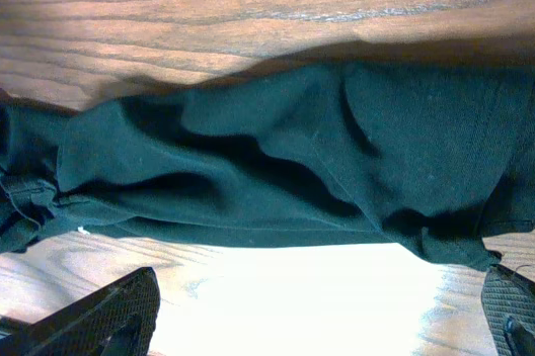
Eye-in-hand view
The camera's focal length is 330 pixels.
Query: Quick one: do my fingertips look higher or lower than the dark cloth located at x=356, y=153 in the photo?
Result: Lower.
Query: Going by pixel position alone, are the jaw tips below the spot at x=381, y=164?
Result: Yes.
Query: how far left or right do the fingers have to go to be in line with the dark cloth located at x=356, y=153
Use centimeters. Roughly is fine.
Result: Right 2 centimetres.
